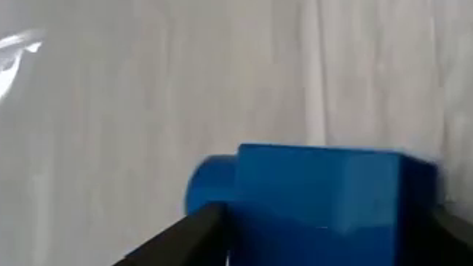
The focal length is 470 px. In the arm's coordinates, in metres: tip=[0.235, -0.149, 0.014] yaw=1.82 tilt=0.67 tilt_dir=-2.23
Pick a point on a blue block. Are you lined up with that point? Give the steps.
Blue block: at (323, 256)
Spot straight below the gripper: (305, 226)
Gap right in the picture ≈ 0.007 m
Gap up in the picture ≈ -0.007 m
Picture right, in the arm's axes = (cos(yaw), sin(yaw)) = (cos(1.82), sin(1.82)) = (-0.247, 0.969)
Picture up, in the arm's axes = (-sin(yaw), cos(yaw)) = (-0.969, -0.247)
Move = gap right × picture right + gap up × picture up = 0.007 × (-0.247, 0.969) + (-0.007) × (-0.969, -0.247) = (0.005, 0.009) m
New position = tip + move = (0.235, -0.149) + (0.005, 0.009) = (0.240, -0.140) m
Distance to move = √(0.005² + 0.009²) = 0.010 m
Lined up (within 0.02 m)? 0.010 < 0.02, so yes
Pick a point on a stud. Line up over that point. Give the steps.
Stud: at (213, 183)
Spot straight below the gripper: (305, 226)
Gap right in the picture ≈ -0.023 m
Gap up in the picture ≈ 0.010 m
Picture right, in the arm's axes = (cos(yaw), sin(yaw)) = (cos(1.82), sin(1.82)) = (-0.247, 0.969)
Picture up, in the arm's axes = (-sin(yaw), cos(yaw)) = (-0.969, -0.247)
Move = gap right × picture right + gap up × picture up = -0.023 × (-0.247, 0.969) + 0.010 × (-0.969, -0.247) = (-0.004, -0.025) m
New position = tip + move = (0.235, -0.149) + (-0.004, -0.025) = (0.231, -0.174) m
Distance to move = √((-0.004)² + (-0.025)²) = 0.025 m
Already lined up (within 0.02 m)? 0.025 ≥ 0.02, so no
